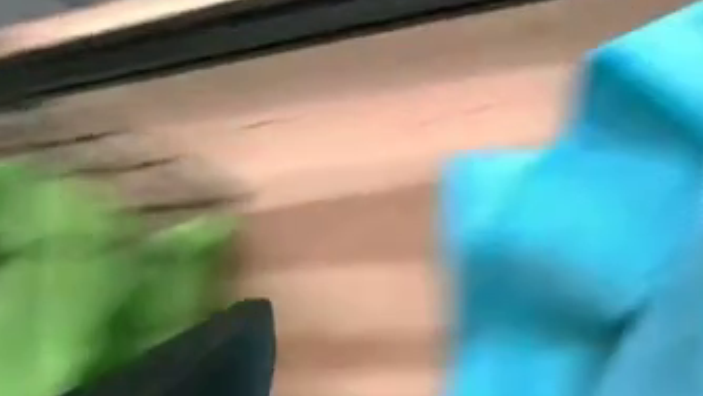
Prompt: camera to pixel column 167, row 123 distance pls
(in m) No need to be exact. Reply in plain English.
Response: Pixel column 167, row 123 sits 0.34 meters from the camera.

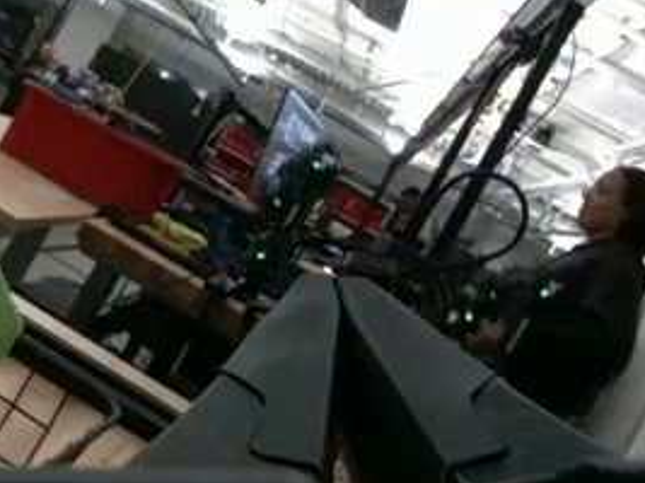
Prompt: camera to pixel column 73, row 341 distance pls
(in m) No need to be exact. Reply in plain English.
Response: Pixel column 73, row 341 sits 0.88 meters from the camera.

